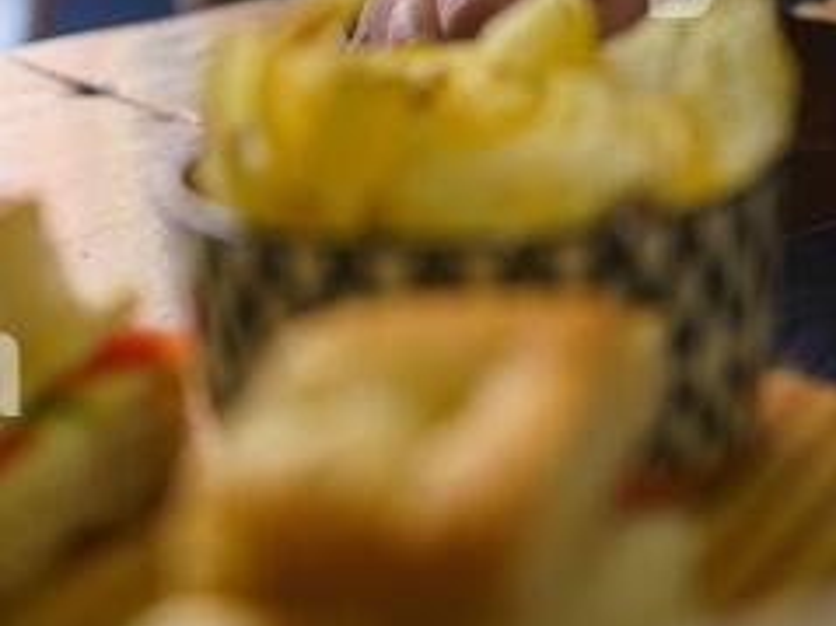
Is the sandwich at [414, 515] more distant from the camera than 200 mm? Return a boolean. true
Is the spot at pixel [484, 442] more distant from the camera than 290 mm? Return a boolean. true
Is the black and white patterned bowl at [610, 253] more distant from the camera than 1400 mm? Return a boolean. false
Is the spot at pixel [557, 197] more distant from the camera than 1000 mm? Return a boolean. false
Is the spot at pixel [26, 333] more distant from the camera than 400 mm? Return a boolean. true
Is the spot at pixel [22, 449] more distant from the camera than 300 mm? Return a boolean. true
